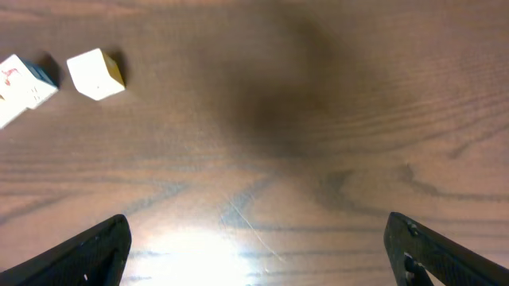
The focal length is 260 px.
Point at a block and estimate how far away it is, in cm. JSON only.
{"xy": [94, 71], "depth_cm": 22.2}
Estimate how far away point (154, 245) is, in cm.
23.5
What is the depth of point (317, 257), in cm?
23.7
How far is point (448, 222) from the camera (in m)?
0.244
